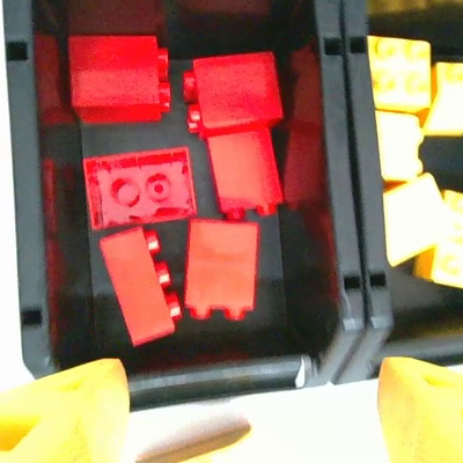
<question>Edge to edge, how wide is the red lego seen at (119, 78)?</question>
<answer>43 mm.</answer>
<question>please estimate depth for the red lego seen at (119, 78)</question>
<answer>199 mm.</answer>
